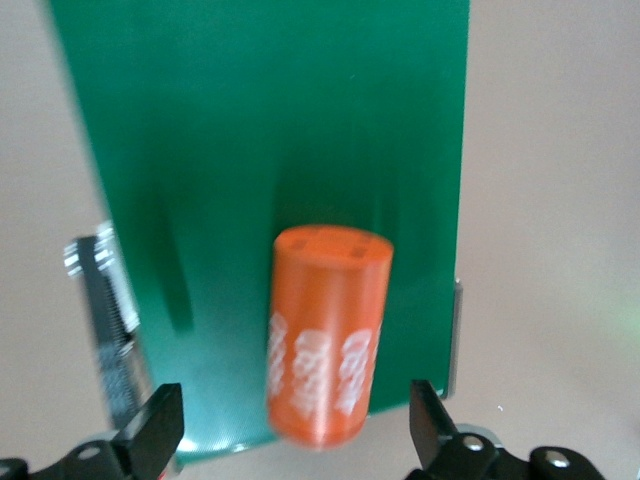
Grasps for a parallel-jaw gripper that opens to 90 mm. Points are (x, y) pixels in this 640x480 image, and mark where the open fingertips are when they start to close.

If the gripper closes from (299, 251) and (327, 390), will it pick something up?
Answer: No

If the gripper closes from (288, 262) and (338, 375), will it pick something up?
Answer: No

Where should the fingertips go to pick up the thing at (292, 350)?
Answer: [[240, 326], [383, 320]]

